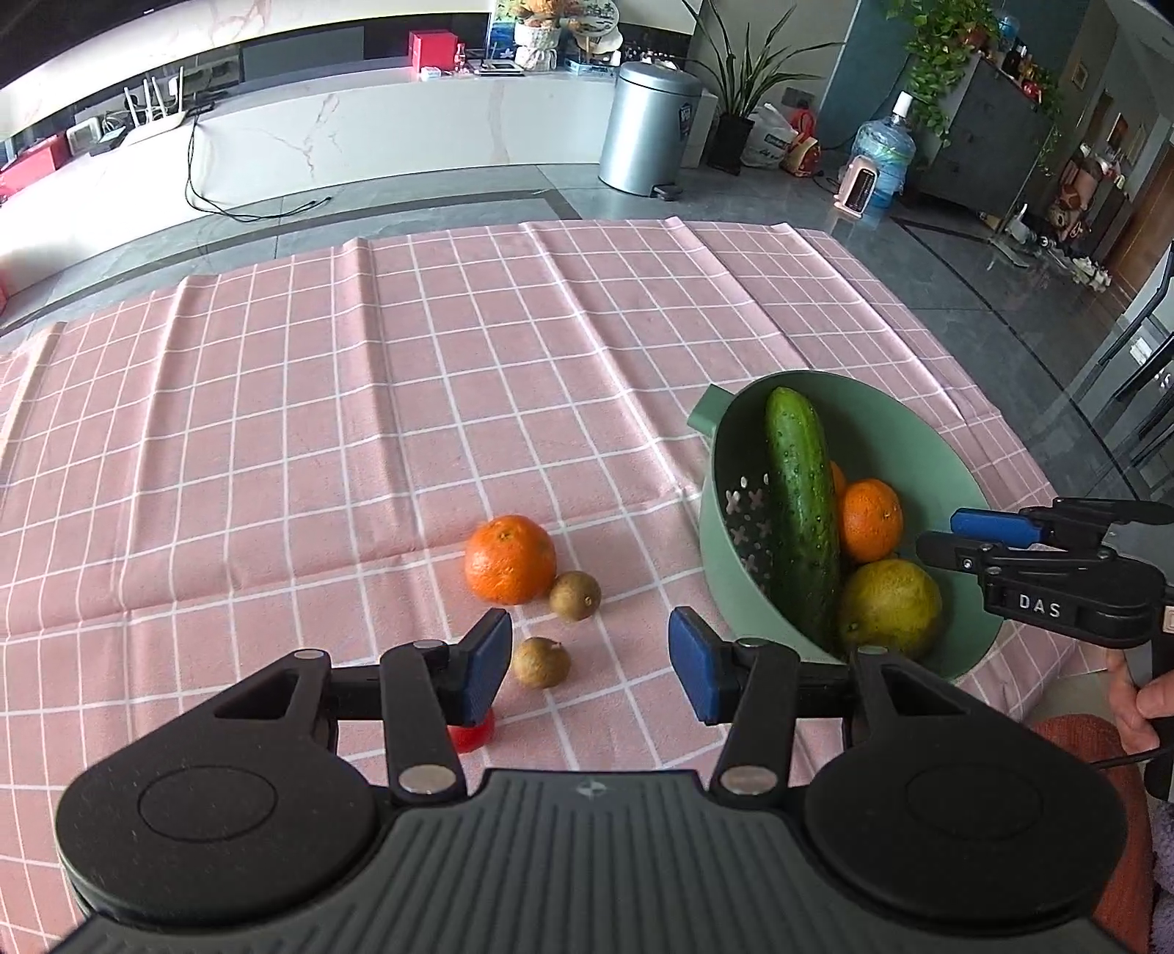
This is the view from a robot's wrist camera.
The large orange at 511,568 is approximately 0.044 meters in width.
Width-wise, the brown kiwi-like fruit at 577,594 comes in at 0.024 meters.
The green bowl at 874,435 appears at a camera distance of 0.326 meters.
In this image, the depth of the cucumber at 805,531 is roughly 0.272 meters.
